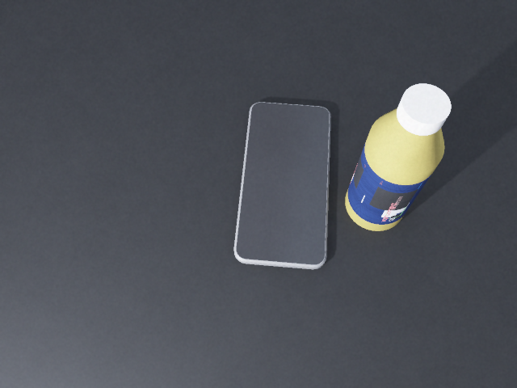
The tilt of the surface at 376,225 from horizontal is 90°.
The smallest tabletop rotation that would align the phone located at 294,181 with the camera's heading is 4°.
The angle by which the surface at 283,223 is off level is 0°.
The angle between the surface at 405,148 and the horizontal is 66°.
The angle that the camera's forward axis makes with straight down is 25°.
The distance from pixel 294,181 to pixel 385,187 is 102 mm.
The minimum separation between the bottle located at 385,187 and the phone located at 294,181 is 15 mm.
